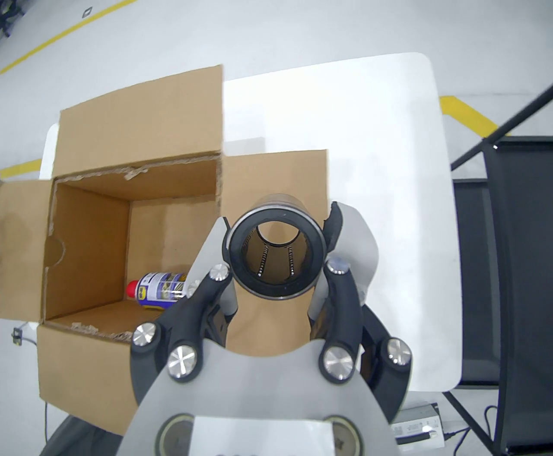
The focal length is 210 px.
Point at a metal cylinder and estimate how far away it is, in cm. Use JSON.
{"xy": [285, 270], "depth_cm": 11.9}
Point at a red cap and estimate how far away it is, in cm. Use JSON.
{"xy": [131, 289], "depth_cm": 37.0}
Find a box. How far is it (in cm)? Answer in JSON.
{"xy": [137, 192], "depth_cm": 38.6}
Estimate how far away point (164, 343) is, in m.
0.073
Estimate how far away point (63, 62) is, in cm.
166.5
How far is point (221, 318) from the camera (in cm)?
9.1
